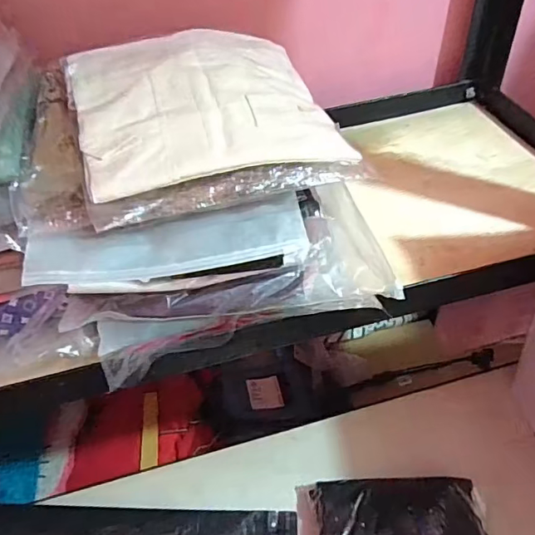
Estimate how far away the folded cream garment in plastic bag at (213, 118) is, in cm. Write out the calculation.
Opposite edges: (89, 197), (361, 155)
Real span ≈ 27.0 cm
Span in pixels = √((361 - 89)² + (197 - 155)²) = 275 px
Focal length ≈ 490 px
Depth = focal length × real span / span in pixels = 490 × 27.0 / 275 = 48.1 cm
